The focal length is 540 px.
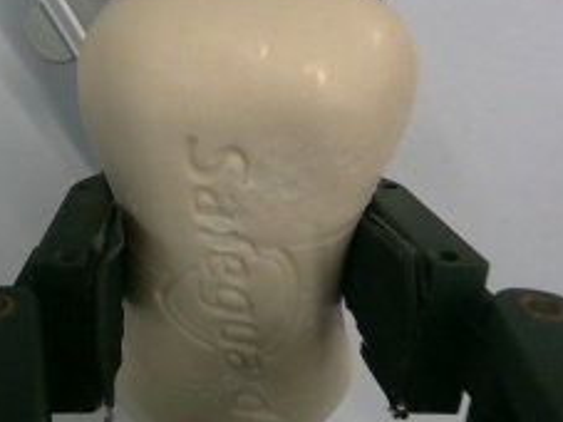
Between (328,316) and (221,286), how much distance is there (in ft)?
0.066

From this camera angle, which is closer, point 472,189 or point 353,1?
point 353,1

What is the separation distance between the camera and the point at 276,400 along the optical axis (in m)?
0.097

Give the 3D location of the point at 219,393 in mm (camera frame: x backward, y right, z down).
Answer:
(-95, -11, 32)

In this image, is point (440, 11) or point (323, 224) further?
point (440, 11)

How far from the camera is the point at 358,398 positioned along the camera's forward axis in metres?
0.210

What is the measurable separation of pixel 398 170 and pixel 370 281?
14.2cm

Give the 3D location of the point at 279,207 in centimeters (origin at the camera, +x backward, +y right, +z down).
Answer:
(-8.1, -0.1, -0.1)

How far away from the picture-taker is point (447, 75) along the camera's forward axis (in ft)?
0.778

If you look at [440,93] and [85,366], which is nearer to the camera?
[85,366]

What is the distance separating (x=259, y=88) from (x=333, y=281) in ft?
0.121

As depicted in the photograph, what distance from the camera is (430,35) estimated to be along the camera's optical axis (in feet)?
0.777

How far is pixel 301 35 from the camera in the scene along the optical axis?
0.073m

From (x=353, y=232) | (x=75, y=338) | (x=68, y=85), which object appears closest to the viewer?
(x=75, y=338)

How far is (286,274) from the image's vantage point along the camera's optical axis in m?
0.086

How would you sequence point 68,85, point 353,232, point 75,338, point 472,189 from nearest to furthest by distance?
1. point 75,338
2. point 353,232
3. point 68,85
4. point 472,189

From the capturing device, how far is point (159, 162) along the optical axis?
7.5 centimetres

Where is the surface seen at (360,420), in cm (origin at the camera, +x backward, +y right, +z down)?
(-21.0, 2.8, 7.7)

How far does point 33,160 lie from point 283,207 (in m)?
0.134

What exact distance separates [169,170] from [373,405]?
16.4 centimetres

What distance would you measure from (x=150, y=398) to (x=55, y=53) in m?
0.099

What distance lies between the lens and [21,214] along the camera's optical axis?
6.97 inches

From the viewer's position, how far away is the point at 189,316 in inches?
3.45
